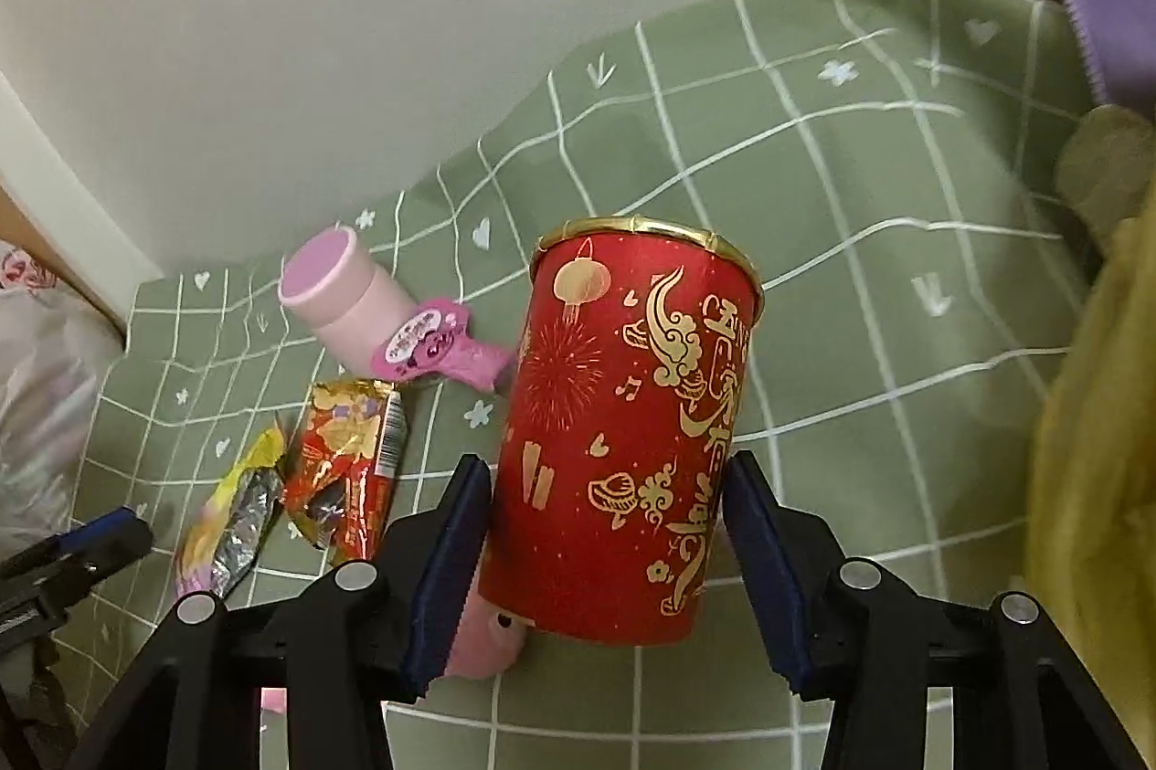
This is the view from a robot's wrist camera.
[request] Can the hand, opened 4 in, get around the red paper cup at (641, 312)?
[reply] yes
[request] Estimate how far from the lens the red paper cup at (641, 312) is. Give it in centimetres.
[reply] Looks like 10.7 cm.
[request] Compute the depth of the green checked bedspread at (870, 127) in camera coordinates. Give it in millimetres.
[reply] The camera is 172 mm from the green checked bedspread at (870, 127).
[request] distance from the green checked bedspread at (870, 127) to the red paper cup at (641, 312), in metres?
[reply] ~0.126 m
